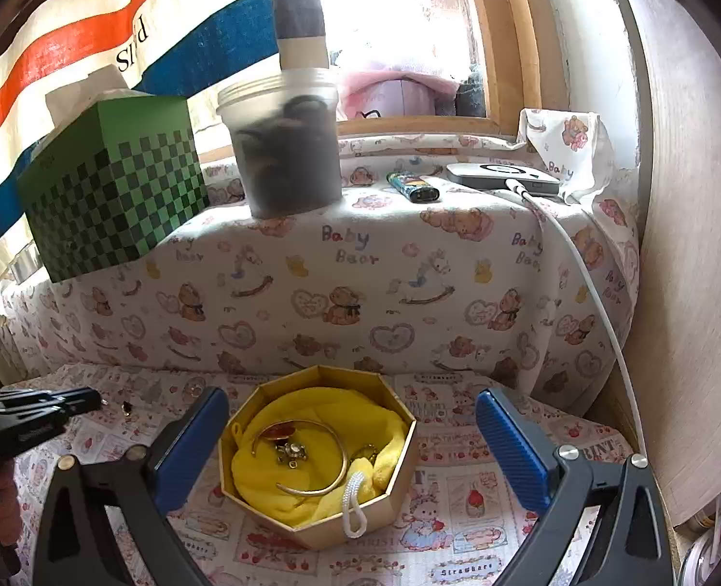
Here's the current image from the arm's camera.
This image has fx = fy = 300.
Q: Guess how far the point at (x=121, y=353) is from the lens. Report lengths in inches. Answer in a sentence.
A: The camera sees the point at (x=121, y=353) at a depth of 10.4in.
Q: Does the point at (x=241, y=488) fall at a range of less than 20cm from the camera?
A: Yes
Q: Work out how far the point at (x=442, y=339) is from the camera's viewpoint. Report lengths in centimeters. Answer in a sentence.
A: The range from the camera to the point at (x=442, y=339) is 23.4cm.
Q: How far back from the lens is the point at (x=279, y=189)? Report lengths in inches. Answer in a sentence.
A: Seen from the camera, the point at (x=279, y=189) lies at a depth of 7.7in.
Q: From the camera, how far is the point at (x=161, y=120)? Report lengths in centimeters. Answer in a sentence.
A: From where the picture was taken, the point at (x=161, y=120) is about 18.6cm away.
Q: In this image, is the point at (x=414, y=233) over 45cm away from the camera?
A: No
